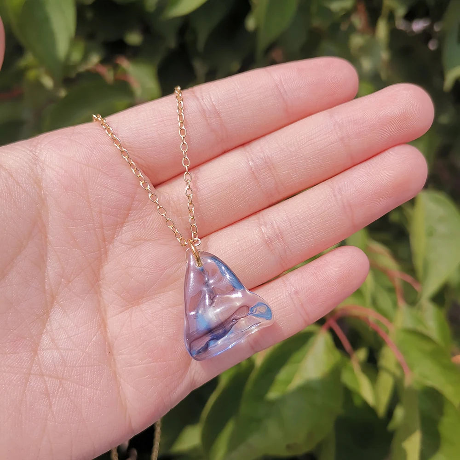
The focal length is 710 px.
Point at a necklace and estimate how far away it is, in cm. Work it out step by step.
Location: (204, 273)
Edges: (100, 115), (232, 345)
Span in pixels = sqrt((232 - 100)**2 + (345 - 115)**2) = 265 px
Actual span ~ 7.2 cm
Distance from the camera = focal length * actual span / span in pixels = 710 * 7.2 / 265 = 19.3 cm
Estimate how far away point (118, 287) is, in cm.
18.7
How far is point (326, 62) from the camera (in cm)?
19.7
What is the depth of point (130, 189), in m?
0.191
